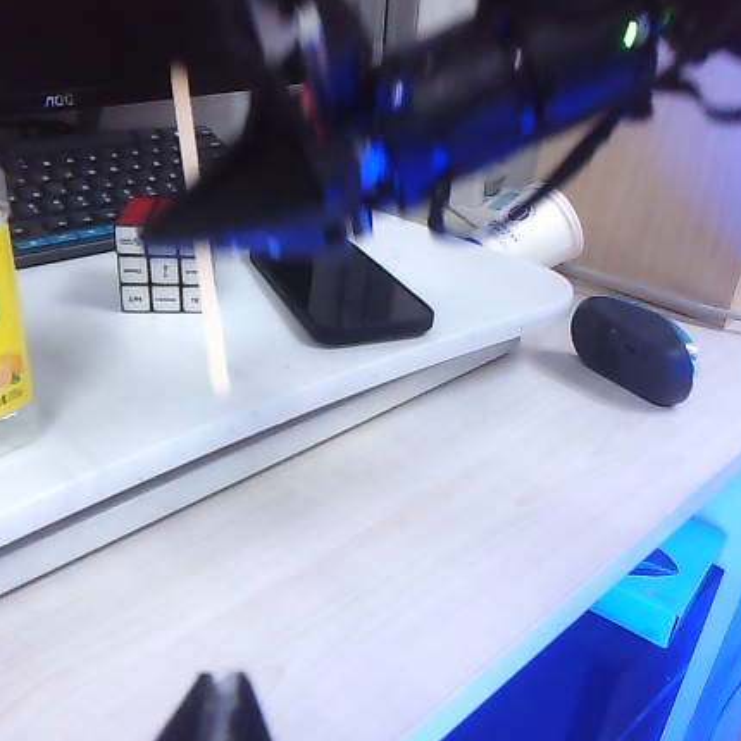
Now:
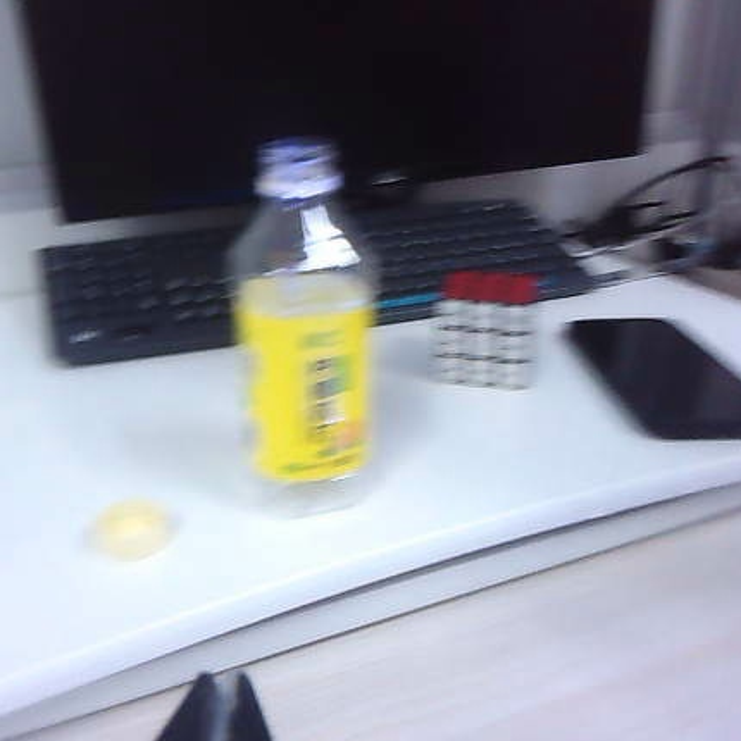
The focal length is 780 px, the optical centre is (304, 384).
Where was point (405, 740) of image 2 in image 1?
[97, 672]
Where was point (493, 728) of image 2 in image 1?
[186, 640]
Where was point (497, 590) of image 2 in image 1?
[192, 509]
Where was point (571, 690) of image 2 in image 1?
[259, 589]
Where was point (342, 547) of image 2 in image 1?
[12, 492]
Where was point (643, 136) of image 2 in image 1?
hidden
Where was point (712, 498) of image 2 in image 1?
[382, 395]
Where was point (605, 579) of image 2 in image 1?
[293, 482]
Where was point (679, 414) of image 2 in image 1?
[347, 321]
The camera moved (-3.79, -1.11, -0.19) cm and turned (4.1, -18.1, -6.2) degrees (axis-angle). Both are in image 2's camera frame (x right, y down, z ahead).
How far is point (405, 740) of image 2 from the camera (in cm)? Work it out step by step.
In image 1: (97, 672)
Lens distortion: small
Without the rotation = (97, 672) rotated by (-4.1, 18.1, 6.2) degrees = (313, 714)
Disparity in x = 313 − 405 = -92 px
Pixels from centre = 313 − 304 = 9 px
Depth = (focal length × move right − pixels from centre × move ahead) ÷ disparity = (780 × (-3.79) − 9 × (-0.19)) ÷ (-92) = (-2956.2 − (-1.71)) ÷ (-92) = -2954.49 ÷ (-92) = 32.1 cm
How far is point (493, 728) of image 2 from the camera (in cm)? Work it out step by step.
In image 1: (186, 640)
Lens distortion: small
Without the rotation = (186, 640) rotated by (-4.1, 18.1, 6.2) degrees = (403, 702)
Disparity in x = 403 − 493 = -90 px
Pixels from centre = 403 − 304 = 99 px
Depth = (focal length × move right − pixels from centre × move ahead) ÷ disparity = (780 × (-3.79) − 99 × (-0.19)) ÷ (-90) = (-2956.2 − (-18.81)) ÷ (-90) = -2937.39 ÷ (-90) = 32.6 cm
